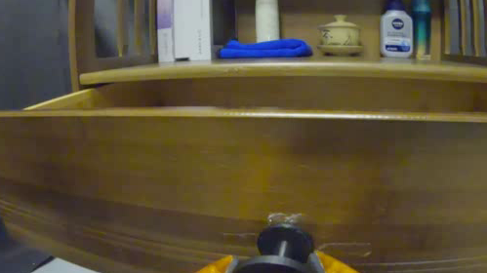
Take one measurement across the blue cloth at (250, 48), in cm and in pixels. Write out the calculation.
Physical size ≈ 14.7 cm
Edges: (218, 50), (310, 47)
Apparent size = √((310 − 218)² + (50 − 47)²) = 92 px
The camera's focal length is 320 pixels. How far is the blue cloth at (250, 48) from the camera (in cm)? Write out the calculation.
Depth = focal length × physical size / apparent size = 320 × 14.7 / 92 = 51.1 cm
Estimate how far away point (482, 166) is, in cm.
12.1
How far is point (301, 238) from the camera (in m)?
0.13
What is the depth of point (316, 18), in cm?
59.3
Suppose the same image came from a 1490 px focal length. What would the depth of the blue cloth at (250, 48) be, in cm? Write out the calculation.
Depth = focal length × physical size / apparent size = 1490 × 14.7 / 92 = 238.1 cm
